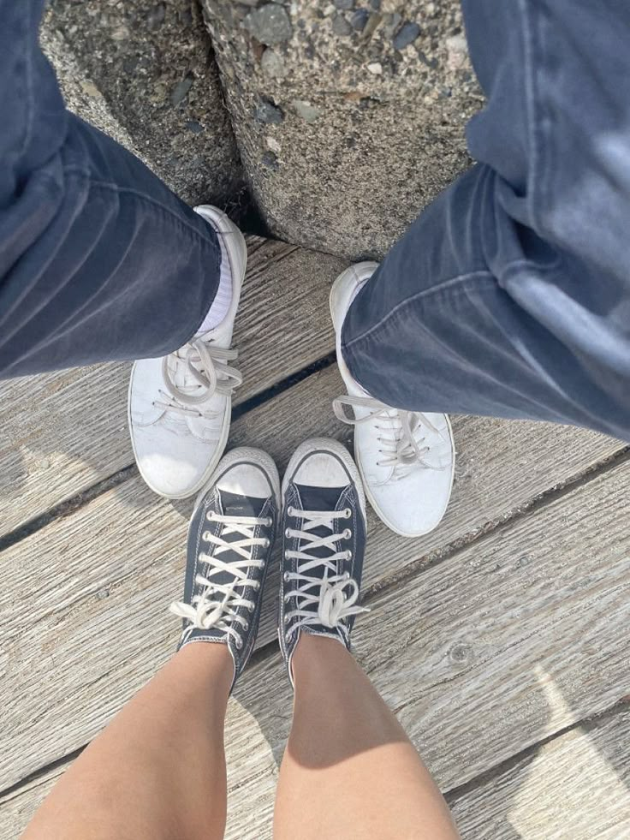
the white sneaker at [187, 393] width (real) (metres) = 0.104
max dimension of the navy canvas sneaker at [321, 545] (metres) = 0.248
the white sneaker at [187, 393] end-to-end length (metres) = 0.276
breadth of the navy canvas sneaker at [321, 545] (metres) = 0.080
depth to the white sneaker at [187, 393] (metres) = 0.726
